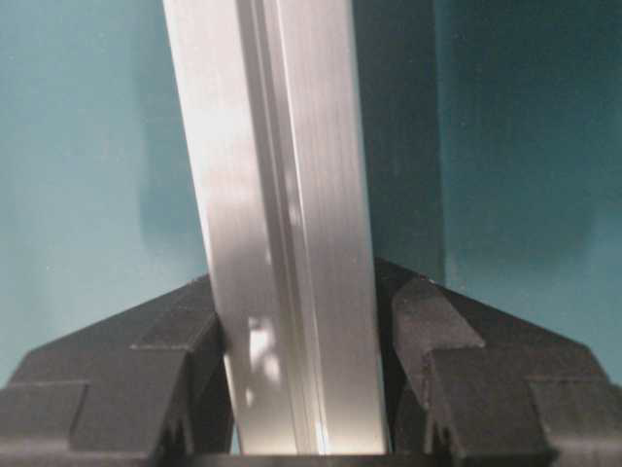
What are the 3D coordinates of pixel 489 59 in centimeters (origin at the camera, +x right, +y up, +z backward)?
(4.2, 4.2, -14.5)

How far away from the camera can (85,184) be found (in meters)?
0.160

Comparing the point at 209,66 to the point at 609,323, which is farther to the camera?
the point at 609,323

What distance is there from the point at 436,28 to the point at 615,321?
0.091 m

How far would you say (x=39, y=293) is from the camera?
0.171 m

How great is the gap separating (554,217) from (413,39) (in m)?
0.057

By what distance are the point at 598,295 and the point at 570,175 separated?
0.114 feet

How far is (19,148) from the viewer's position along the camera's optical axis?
0.514 ft

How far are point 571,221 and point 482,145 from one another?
0.031 metres

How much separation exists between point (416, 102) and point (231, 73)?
0.061 meters

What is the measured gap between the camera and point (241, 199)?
0.106 meters

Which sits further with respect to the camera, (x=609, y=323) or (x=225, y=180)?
(x=609, y=323)

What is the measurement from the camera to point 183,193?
0.160 metres

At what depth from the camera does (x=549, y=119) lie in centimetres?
15.0

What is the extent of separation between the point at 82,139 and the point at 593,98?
0.123m

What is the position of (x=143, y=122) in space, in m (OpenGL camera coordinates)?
(-0.040, 0.029, -0.153)

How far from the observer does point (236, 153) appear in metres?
0.104

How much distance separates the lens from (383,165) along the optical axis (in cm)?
15.5

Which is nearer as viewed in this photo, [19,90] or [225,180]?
[225,180]

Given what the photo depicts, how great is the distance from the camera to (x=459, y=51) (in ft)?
0.474

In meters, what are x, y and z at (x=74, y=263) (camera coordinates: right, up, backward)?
(-0.062, -0.005, -0.168)
